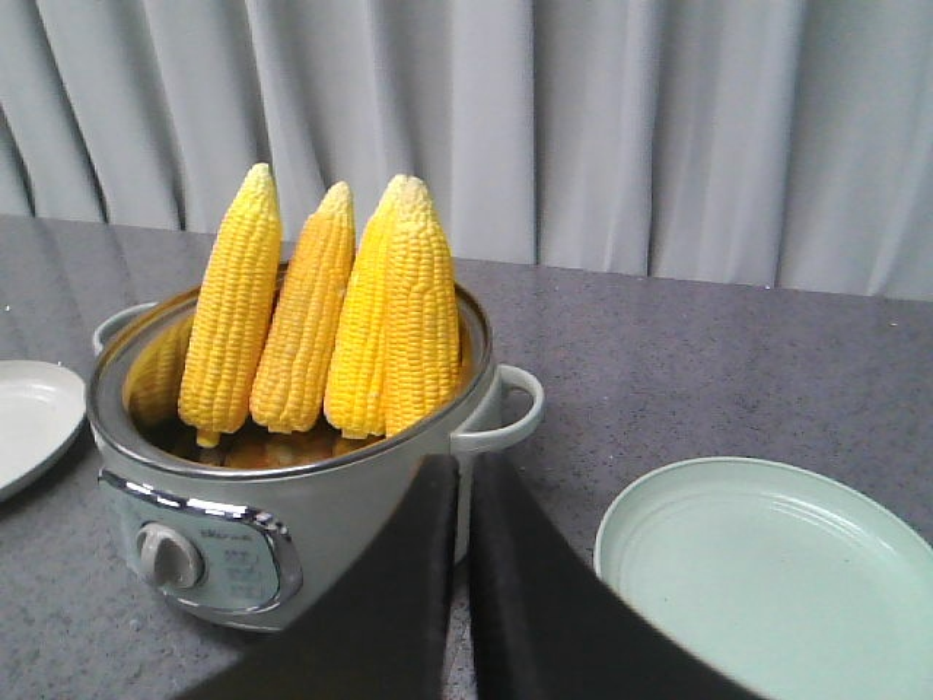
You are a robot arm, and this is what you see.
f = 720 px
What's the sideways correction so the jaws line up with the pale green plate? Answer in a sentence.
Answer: I need to move sideways to line up with the pale green plate, and the move is 18.7 cm to the right.
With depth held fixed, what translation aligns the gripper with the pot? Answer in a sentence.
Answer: Lining up the fingers on the pot means moving them 10.5 cm to the left and 15.1 cm down.
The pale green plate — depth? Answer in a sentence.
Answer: The picture puts the pale green plate at a depth of 43.3 cm.
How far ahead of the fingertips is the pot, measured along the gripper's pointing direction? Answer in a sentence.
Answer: The approach-axis offset between the TCP and the pot is 18.6 cm.
